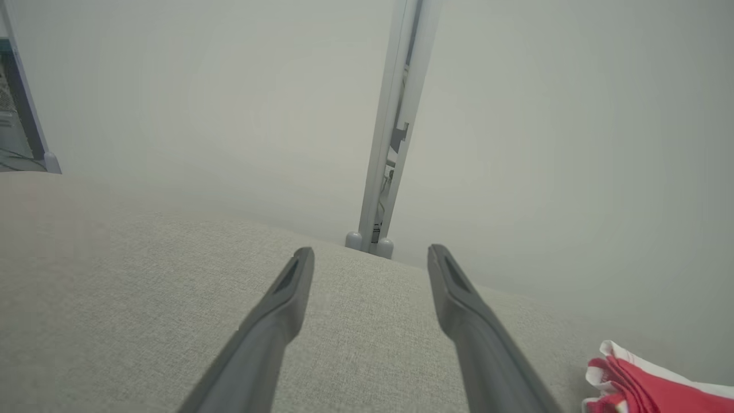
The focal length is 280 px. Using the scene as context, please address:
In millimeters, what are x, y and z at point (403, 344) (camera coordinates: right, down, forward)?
(32, 101, 242)

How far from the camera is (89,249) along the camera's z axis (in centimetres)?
27.4

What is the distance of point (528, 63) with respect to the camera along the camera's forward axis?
17.97 inches

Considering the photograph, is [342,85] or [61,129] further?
[61,129]

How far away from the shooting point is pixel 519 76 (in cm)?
46.7

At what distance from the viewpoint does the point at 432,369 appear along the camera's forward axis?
22.5 centimetres

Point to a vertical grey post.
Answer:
(386, 115)

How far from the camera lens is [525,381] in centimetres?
5.9

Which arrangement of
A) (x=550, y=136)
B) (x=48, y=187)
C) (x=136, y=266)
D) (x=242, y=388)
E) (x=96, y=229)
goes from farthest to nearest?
(x=550, y=136) > (x=48, y=187) > (x=96, y=229) > (x=136, y=266) > (x=242, y=388)

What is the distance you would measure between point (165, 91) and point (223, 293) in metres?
0.613

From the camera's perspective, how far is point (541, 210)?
0.544 meters

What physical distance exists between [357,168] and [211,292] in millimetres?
411

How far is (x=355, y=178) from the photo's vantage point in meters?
0.610

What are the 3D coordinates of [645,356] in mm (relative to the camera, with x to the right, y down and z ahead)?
(297, 138, 287)

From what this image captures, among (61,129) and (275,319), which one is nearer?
(275,319)

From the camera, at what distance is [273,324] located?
0.073m

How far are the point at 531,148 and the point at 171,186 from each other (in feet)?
2.753

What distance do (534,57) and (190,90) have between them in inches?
26.64
